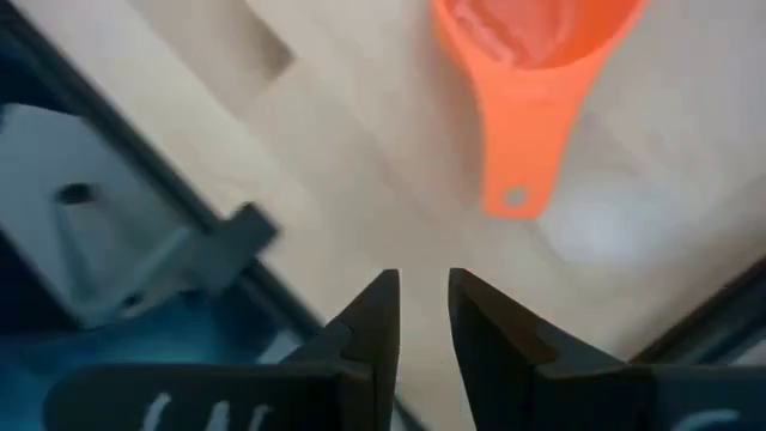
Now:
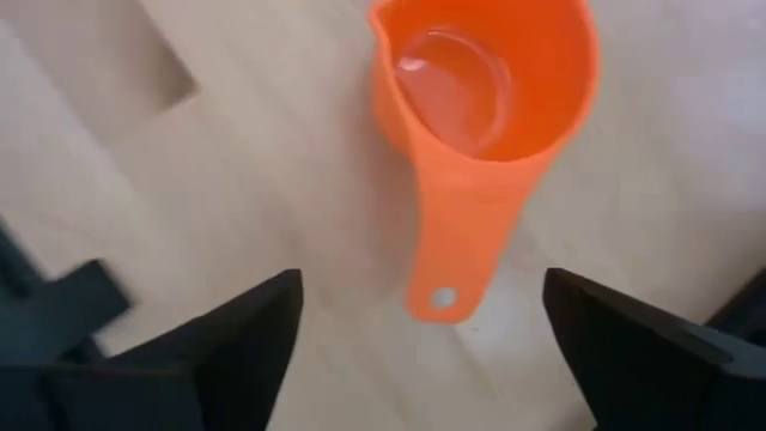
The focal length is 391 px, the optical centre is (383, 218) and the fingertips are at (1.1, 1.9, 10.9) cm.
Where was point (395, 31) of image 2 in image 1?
out of view
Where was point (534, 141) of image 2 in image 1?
[593, 41]
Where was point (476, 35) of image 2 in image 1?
out of view
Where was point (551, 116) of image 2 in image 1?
[611, 11]
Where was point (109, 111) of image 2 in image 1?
[235, 89]
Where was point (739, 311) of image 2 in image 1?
out of view
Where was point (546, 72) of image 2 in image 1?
out of view
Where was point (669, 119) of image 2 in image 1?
out of view
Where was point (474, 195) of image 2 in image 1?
[532, 104]
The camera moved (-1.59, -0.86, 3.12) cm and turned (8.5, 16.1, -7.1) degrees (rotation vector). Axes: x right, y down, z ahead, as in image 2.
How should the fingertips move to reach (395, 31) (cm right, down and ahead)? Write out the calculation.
Match in image 1: out of view, so can't triangulate
Depth by eye ≈ 16.7 cm
Right of the camera = (x − centre x) × depth / focal length = (395 − 383) × 16.7 / 391 = 0.5 cm
Down from the camera = (y − centre y) × depth / focal length = (31 − 218) × 16.7 / 391 = -8.0 cm
Offset = (right, down, depth) − fingertips = (0.5, -8.0, 16.7) − (1.1, 1.9, 10.9) = (-0.6, -9.9, 5.8) cm
Between the fingers? no
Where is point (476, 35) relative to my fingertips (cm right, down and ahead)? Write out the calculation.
Match in image 1: out of view, so can't triangulate
Depth by eye ≈ 18.3 cm
Right of the camera = (x − centre x) × depth / focal length = (476 − 383) × 18.3 / 391 = 4.4 cm
Down from the camera = (y − centre y) × depth / focal length = (35 − 218) × 18.3 / 391 = -8.6 cm
Offset = (right, down, depth) − fingertips = (4.4, -8.6, 18.3) − (1.1, 1.9, 10.9) = (3.3, -10.5, 7.4) cm
Between the fingers? no
